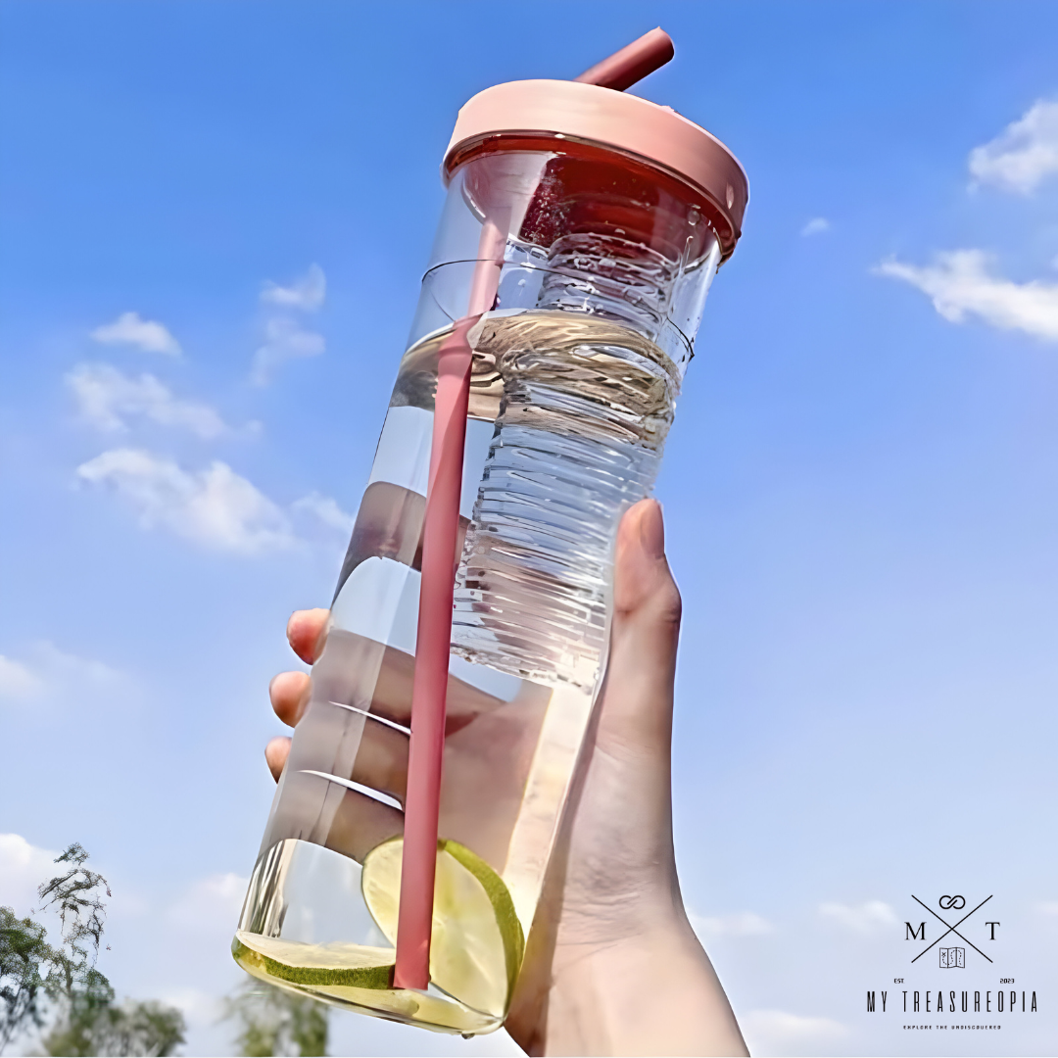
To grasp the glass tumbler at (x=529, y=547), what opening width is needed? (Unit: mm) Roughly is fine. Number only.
64
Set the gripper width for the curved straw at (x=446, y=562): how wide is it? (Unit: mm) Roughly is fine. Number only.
7
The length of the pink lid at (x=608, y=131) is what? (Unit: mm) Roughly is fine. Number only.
68
